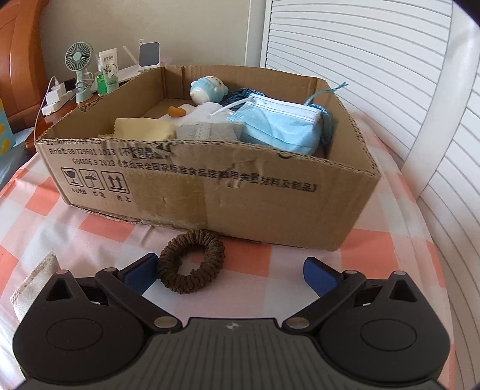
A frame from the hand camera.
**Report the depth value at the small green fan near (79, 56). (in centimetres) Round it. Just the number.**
46

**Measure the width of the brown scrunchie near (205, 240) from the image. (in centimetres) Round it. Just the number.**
5

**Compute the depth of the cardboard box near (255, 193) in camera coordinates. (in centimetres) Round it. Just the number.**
12

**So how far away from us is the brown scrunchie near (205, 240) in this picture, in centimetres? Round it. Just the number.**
15

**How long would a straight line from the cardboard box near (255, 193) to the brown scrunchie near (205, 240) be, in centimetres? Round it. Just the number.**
5

